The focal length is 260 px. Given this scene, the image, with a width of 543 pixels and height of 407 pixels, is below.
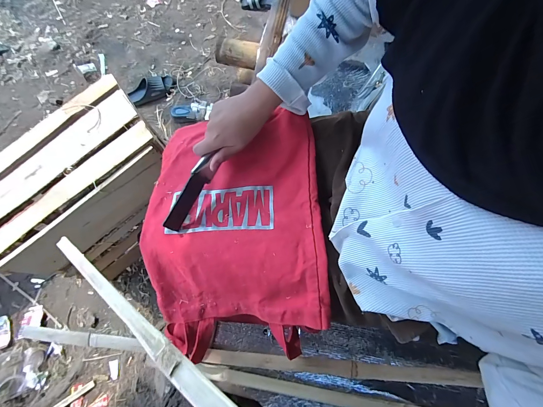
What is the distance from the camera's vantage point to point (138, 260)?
1015 mm

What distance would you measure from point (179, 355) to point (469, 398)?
527 mm

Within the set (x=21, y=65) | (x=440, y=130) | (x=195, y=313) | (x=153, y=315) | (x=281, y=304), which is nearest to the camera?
(x=440, y=130)

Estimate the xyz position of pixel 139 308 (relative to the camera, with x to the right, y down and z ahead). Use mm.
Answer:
(-484, 388, 958)

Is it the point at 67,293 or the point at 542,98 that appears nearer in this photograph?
the point at 542,98

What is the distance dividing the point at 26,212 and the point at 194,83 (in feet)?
2.967

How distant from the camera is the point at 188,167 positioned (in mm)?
463

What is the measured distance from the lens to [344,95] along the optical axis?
0.623m

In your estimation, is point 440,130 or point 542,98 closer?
point 542,98

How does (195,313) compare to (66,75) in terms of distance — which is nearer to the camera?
(195,313)

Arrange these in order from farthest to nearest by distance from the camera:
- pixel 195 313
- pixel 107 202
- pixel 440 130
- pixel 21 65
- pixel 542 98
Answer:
pixel 21 65
pixel 107 202
pixel 195 313
pixel 440 130
pixel 542 98

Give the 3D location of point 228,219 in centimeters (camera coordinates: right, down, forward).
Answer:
(-7.1, 2.7, 43.5)

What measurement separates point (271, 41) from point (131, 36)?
1.197 meters

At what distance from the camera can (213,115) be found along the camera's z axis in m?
0.397

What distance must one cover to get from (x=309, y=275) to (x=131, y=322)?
0.799 ft

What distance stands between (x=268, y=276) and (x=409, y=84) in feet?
0.971

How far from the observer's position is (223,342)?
0.487m

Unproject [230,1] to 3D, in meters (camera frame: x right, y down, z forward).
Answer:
(-0.233, -1.146, 1.475)

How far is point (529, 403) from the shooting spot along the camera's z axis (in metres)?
0.221

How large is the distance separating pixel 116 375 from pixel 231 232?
0.829 metres

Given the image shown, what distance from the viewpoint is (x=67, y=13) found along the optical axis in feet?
4.869

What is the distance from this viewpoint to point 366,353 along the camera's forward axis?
1.580ft

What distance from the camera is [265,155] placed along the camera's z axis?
1.477 feet
